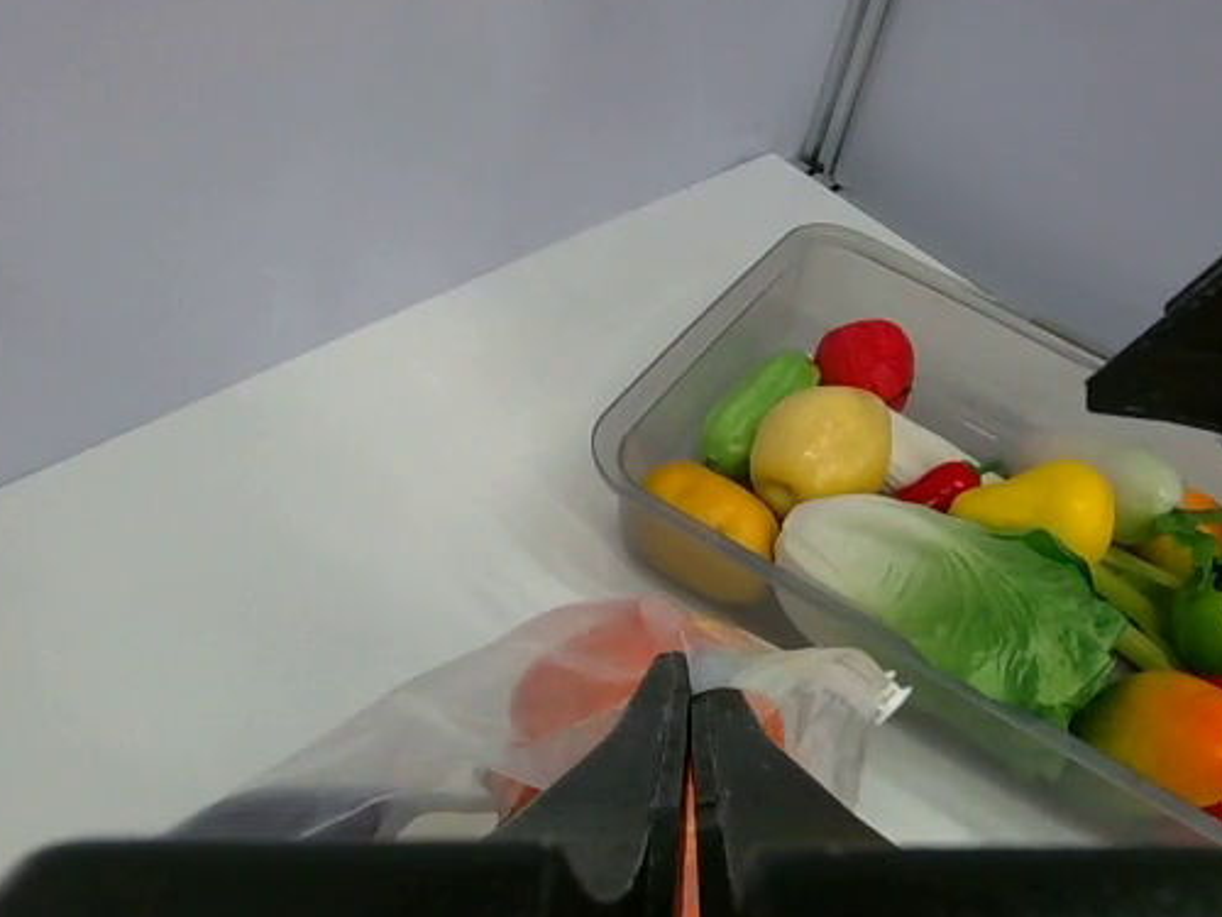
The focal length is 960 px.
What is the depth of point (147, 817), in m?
0.40
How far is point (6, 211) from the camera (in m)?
0.41
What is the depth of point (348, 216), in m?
0.55
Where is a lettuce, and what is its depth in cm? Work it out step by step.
Position in the image: (1003, 612)
Edges: (817, 499), (1109, 668)
Size in pixels = sqrt((1109 - 817)**2 + (668 - 499)**2) = 337 px
Real size ~ 15.8 cm
Distance from the camera = focal length * real size / size in pixels = 960 * 15.8 / 337 = 45.0 cm
